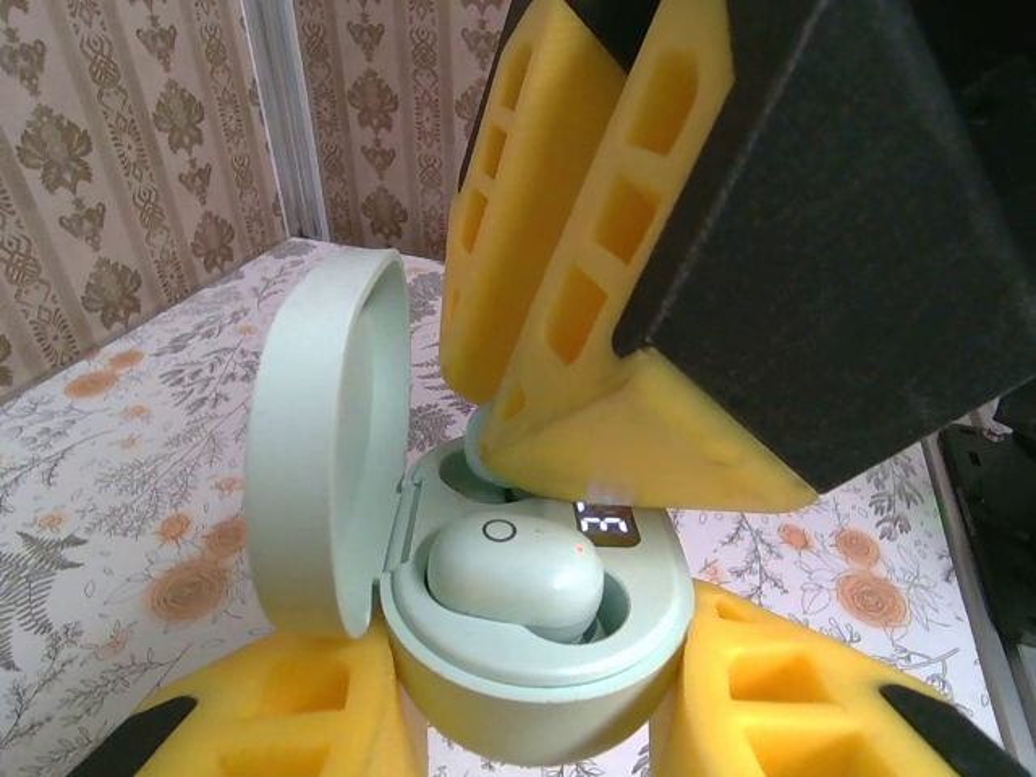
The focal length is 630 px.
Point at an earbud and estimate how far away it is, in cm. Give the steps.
Pixel: (523, 570)
Opposite edges: (434, 545), (601, 595)
Apparent size = √((601 − 434)² + (595 − 545)²) = 174 px
True size ≈ 2.0 cm
Depth = focal length × true size ÷ apparent size = 630 × 2.0 ÷ 174 = 7.2 cm
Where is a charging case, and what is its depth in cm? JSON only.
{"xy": [350, 308], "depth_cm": 6.4}
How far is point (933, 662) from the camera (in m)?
0.336
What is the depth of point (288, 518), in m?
0.055
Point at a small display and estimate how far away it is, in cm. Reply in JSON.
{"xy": [609, 526], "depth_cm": 8.6}
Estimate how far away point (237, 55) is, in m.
0.705
